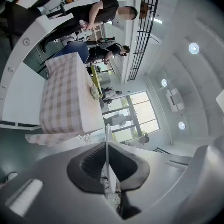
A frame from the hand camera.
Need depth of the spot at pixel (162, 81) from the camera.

Approximately 3.74 m.

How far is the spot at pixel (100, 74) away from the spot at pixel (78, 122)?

Estimated: 2.76 m.

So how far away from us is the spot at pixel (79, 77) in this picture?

I'd say 0.40 m.

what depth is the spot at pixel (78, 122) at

Roughly 0.30 m from the viewpoint.

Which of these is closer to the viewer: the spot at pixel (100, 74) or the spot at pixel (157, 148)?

The spot at pixel (100, 74), I think.

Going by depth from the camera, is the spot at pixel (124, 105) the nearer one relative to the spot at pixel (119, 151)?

no

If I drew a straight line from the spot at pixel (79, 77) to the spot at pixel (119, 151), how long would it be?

~0.50 m

